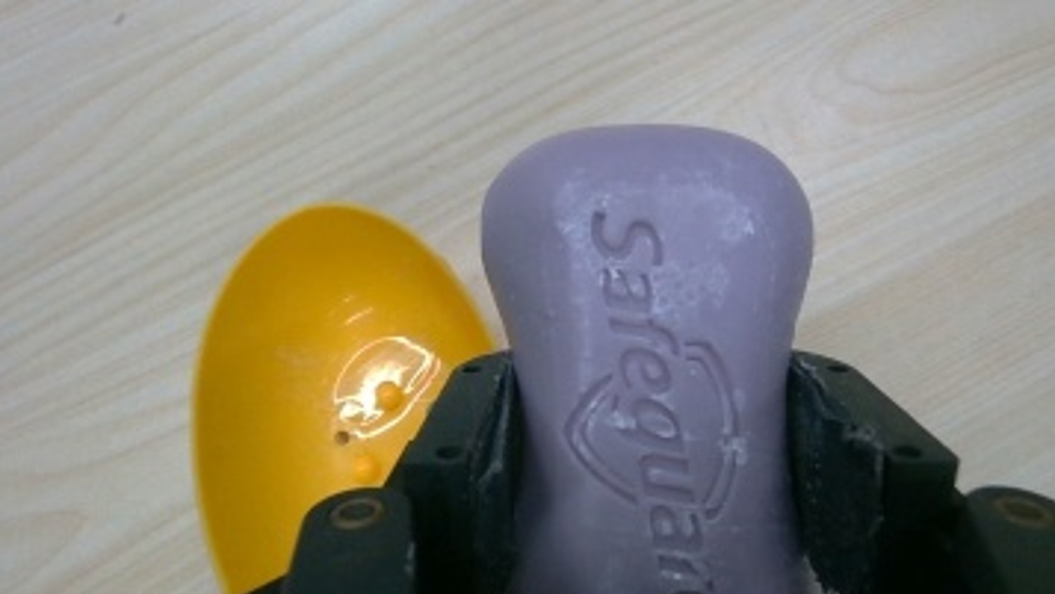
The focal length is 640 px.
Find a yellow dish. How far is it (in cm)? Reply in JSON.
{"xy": [317, 400], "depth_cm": 17.9}
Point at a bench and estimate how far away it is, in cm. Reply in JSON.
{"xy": [1006, 178], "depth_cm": 21.5}
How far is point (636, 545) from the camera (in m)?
0.079
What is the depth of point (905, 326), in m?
0.207
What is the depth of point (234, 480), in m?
0.153
